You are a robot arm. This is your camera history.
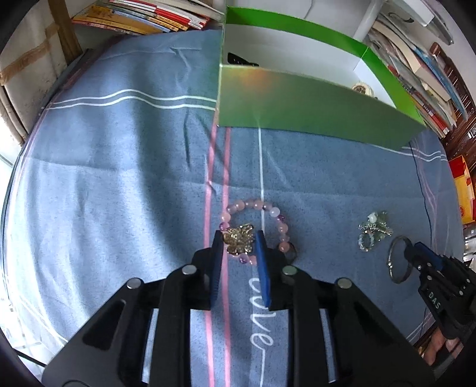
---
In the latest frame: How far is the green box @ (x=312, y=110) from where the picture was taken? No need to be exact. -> ~147 mm
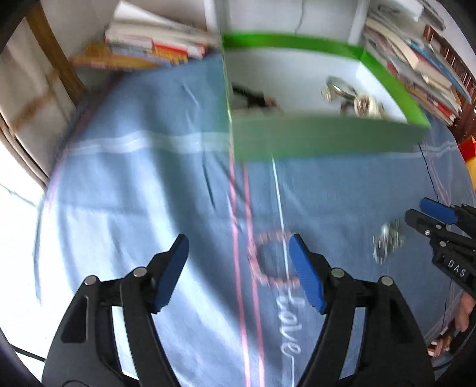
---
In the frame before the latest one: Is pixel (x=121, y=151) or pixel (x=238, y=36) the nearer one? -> pixel (x=121, y=151)
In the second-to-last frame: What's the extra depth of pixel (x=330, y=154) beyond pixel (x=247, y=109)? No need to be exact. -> ~28 mm
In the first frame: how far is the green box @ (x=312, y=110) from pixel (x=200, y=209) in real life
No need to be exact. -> ~132 mm
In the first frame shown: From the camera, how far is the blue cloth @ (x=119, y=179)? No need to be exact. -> ~143 mm
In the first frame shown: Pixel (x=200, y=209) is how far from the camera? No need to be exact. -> ~144 mm
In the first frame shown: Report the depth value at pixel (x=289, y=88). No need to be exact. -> ~123 mm
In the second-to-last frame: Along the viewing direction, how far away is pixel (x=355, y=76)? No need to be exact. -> ~254 mm
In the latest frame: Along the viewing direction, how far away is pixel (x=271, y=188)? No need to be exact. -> ~182 mm
